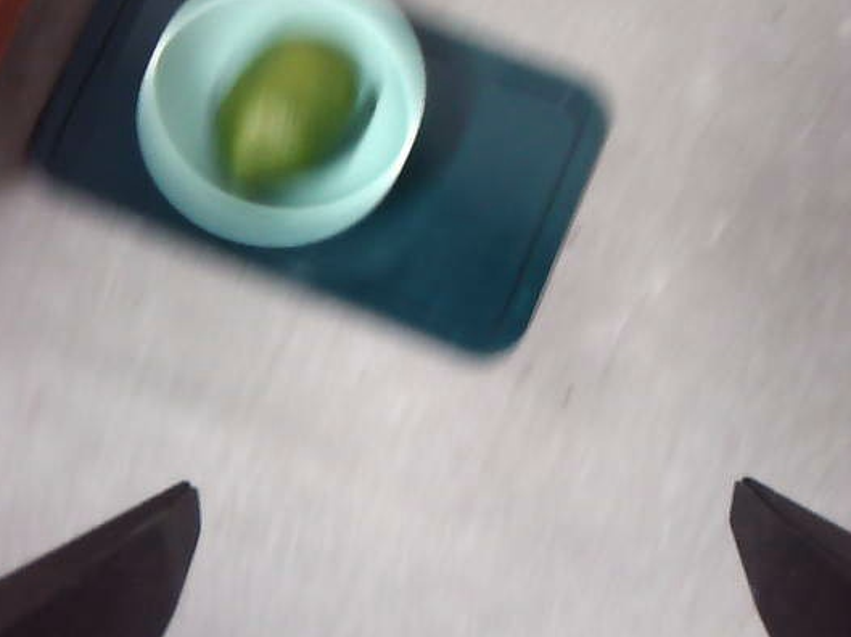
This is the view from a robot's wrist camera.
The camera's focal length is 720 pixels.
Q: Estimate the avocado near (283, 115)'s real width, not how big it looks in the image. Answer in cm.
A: 6 cm
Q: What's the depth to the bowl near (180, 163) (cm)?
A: 33 cm
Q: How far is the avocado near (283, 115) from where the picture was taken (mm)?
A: 330 mm
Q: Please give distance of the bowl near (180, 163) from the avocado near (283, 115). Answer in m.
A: 0.05 m
